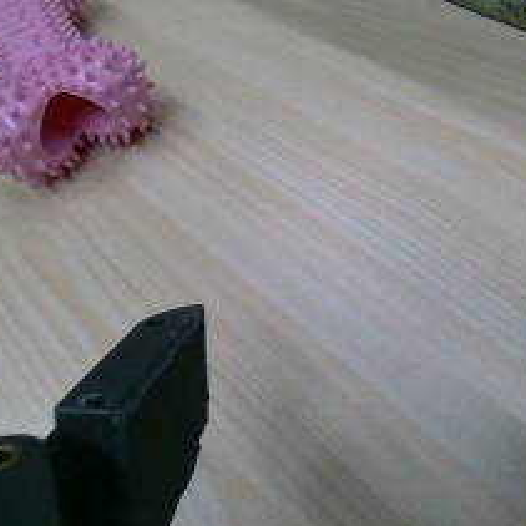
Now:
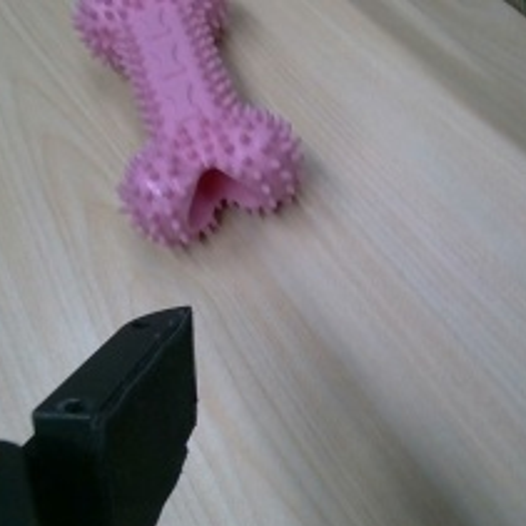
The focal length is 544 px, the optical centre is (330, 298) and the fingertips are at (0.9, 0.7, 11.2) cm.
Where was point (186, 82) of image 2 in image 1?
[33, 33]
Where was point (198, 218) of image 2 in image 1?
[54, 145]
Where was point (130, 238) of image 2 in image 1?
out of view
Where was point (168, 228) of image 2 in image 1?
[20, 150]
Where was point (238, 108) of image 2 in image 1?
[79, 39]
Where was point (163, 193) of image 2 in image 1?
[10, 114]
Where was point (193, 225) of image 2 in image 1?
[49, 151]
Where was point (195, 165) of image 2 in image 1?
[42, 90]
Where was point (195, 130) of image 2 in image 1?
[41, 64]
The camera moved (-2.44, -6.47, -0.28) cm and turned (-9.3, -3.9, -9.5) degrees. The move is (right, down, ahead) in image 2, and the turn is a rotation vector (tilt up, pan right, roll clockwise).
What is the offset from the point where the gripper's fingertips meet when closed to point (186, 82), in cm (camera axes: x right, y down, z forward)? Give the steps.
In image 1: (33, 33)
Lens distortion: small
Corrected for the turn = (33, 33) rotated by (9.3, 3.9, 9.5) degrees = (109, -123)
Disparity in y = -123 - 82 = -205 px
Pixels from centre = -123 - 298 = -421 px
Depth = (focal length * move down - pixels from centre * move ahead) / disparity = (544 * (-6.47) - (-421) * (-0.28)) / (-205) = (-3519.68 - 117.88) / (-205) = -3637.56 / (-205) = 17.7 cm
Right of the camera = (x - centre x) * depth / focal length = (186 - 330) * 17.7 / 544 = -4.7 cm
Down from the camera = (y - centre y) * depth / focal length = (82 - 298) * 17.7 / 544 = -7.0 cm
From the fingertips = (right, down, depth) - fingertips = (-4.7, -7.0, 17.7) - (0.9, 0.7, 11.2) = (-5.6, -7.7, 6.5) cm
Is that point where the fingertips would close? no
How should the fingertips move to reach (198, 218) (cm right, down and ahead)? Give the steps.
In image 1: (54, 145)
Lens distortion: small
Corrected for the turn = (54, 145) rotated by (9.3, 3.9, 9.5) degrees = (119, 8)
Disparity in y = 8 - 218 = -210 px
Pixels from centre = 8 - 298 = -290 px
Depth = (focal length * move down - pixels from centre * move ahead) / disparity = (544 * (-6.47) - (-290) * (-0.28)) / (-210) = (-3519.68 - 81.2) / (-210) = -3600.88 / (-210) = 17.1 cm
Right of the camera = (x - centre x) * depth / focal length = (198 - 330) * 17.1 / 544 = -4.1 cm
Down from the camera = (y - centre y) * depth / focal length = (218 - 298) * 17.1 / 544 = -2.5 cm
From the fingertips = (right, down, depth) - fingertips = (-4.1, -2.5, 17.1) - (0.9, 0.7, 11.2) = (-5.0, -3.2, 5.9) cm
Is that point where the fingertips would close? no
